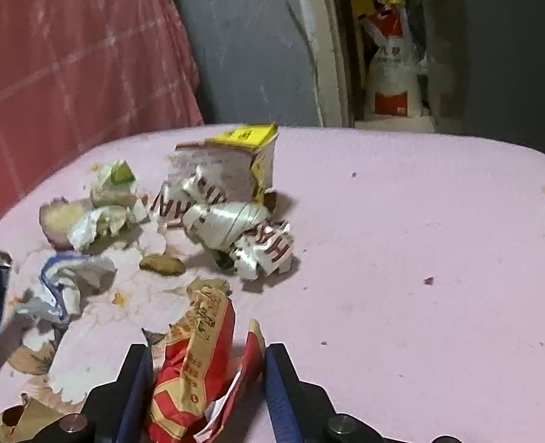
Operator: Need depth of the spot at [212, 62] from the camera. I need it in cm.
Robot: 66.3 cm
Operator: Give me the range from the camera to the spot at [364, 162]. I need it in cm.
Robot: 24.4 cm
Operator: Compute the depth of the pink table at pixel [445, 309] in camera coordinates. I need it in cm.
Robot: 13.8 cm
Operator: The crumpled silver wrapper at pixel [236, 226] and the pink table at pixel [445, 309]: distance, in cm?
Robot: 9.9 cm
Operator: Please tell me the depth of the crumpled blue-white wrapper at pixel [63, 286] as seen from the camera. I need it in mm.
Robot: 151 mm
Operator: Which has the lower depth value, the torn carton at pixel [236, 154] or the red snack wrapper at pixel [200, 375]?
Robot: The red snack wrapper
